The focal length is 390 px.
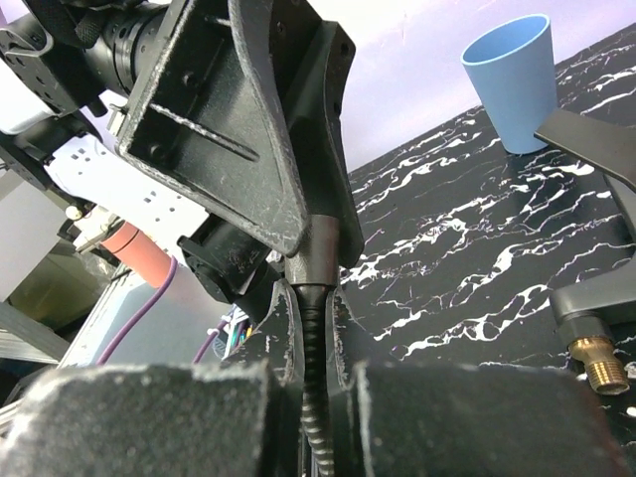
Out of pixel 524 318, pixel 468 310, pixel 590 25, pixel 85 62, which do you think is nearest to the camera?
pixel 85 62

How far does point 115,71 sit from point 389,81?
0.48 m

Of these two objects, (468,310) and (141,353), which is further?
(141,353)

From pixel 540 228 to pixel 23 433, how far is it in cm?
41.1

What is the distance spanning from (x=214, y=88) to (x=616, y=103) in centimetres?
47.6

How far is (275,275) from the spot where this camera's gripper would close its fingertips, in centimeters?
31.2

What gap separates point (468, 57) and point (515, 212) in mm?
181

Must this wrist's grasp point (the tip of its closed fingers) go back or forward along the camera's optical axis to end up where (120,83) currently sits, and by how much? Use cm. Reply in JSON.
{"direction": "forward", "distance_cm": 5.4}

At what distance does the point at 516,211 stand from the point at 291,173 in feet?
1.13

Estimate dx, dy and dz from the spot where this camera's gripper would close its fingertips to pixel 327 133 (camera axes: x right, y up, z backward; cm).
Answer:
(0.4, 6.7, -1.9)

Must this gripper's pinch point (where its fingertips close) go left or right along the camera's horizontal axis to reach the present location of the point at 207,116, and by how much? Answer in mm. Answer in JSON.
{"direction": "left", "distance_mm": 42}

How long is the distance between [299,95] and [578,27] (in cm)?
58.1

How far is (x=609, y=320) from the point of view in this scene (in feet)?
0.87

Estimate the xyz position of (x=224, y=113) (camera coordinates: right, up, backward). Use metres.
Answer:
(-0.036, 0.048, -0.144)

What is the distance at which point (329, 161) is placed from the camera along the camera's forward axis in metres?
0.17

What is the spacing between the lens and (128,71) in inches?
7.42

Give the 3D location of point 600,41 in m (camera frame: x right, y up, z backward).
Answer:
(0.388, 0.280, -0.536)

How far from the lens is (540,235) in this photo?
0.36 metres

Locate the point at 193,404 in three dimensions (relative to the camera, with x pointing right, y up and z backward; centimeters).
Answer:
(-1.1, -1.4, -3.4)

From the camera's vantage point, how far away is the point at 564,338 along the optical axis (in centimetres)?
26.5

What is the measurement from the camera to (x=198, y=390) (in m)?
0.04

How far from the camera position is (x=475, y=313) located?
342mm

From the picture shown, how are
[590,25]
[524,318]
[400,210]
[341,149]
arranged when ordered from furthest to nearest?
[590,25]
[400,210]
[524,318]
[341,149]

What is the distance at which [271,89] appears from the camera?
135 millimetres

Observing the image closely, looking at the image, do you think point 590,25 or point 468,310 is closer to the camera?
point 468,310

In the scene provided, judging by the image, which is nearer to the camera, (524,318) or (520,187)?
(524,318)

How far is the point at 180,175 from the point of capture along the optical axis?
0.15 metres
